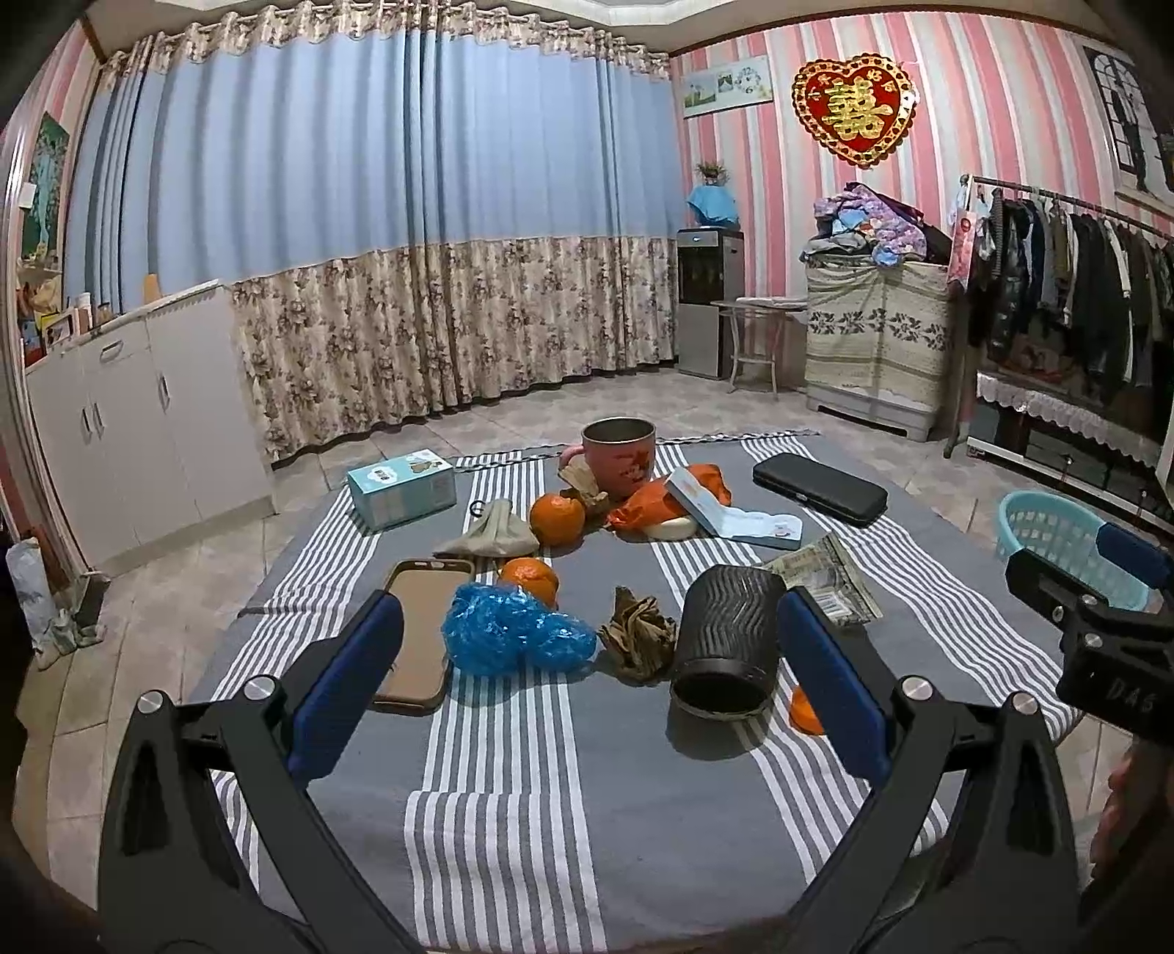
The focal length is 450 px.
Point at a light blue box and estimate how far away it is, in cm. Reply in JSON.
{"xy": [393, 492], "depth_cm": 44.6}
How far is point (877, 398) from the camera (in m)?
1.92
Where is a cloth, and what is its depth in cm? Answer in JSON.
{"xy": [475, 809], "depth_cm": 18.1}
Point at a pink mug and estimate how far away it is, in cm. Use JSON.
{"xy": [617, 448], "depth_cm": 45.4}
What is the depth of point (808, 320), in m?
2.15
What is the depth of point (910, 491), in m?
1.39
